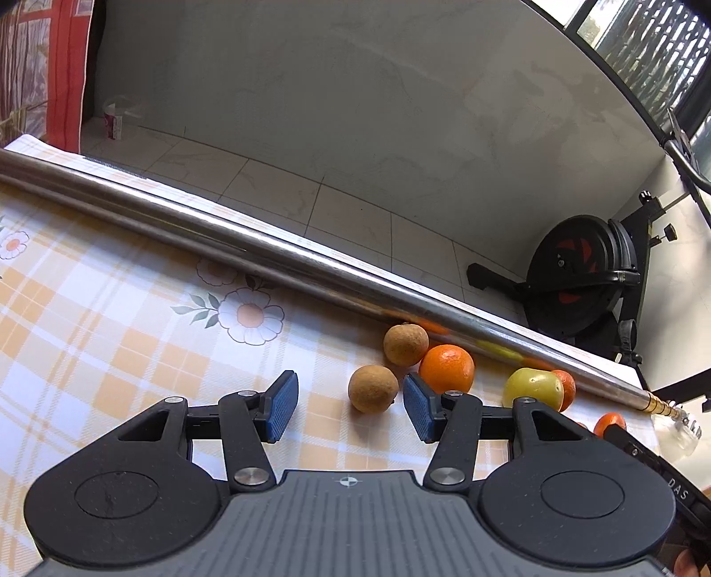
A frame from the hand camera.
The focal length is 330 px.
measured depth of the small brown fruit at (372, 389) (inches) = 6.7
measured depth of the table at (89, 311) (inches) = 5.6
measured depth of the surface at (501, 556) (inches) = 1.4
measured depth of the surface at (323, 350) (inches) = 7.7
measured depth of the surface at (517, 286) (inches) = 47.3
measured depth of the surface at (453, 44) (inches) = 30.3
